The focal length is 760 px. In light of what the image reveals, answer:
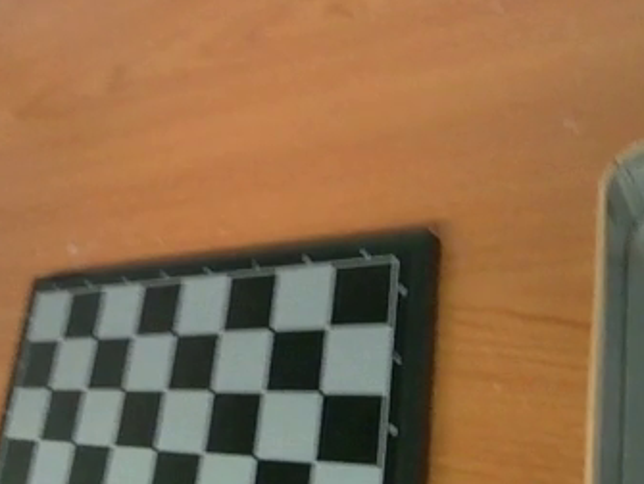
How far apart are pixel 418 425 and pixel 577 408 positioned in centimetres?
6.2

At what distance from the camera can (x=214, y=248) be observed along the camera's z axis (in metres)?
0.44

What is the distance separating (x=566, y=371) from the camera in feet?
1.04

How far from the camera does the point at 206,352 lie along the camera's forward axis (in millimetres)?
390

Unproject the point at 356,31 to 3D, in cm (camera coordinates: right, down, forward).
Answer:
(1.9, -12.2, 44.7)

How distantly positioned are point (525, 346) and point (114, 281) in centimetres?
24.1

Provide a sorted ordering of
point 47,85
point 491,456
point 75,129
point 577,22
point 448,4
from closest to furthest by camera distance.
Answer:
point 491,456 → point 577,22 → point 448,4 → point 75,129 → point 47,85

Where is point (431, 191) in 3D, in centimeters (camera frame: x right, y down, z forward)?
(5.2, -2.5, 38.1)

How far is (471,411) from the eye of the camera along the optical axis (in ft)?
1.08

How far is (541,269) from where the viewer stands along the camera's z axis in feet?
1.11

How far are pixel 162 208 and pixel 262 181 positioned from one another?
7.6 cm

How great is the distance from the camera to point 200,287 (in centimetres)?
41.0

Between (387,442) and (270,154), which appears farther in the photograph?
(270,154)

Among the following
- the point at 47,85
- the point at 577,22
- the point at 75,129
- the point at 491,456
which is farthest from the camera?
the point at 47,85

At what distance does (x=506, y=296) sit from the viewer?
0.34 meters

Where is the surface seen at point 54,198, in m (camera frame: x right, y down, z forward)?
(-0.198, -0.032, 0.537)

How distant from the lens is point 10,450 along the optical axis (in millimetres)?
437

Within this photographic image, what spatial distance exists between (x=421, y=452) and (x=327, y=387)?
0.05 metres

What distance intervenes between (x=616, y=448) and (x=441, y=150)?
164mm

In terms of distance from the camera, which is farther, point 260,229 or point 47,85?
point 47,85

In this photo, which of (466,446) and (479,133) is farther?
(479,133)

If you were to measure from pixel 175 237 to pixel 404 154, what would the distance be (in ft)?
0.49

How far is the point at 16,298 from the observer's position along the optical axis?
516mm
